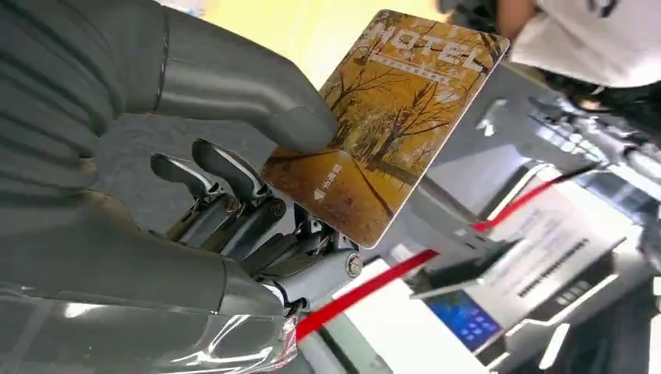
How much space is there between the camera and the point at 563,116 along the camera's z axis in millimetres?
1681

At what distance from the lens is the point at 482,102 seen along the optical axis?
3.10 metres

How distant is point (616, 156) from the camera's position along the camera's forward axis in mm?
1559

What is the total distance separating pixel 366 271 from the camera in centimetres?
385.6
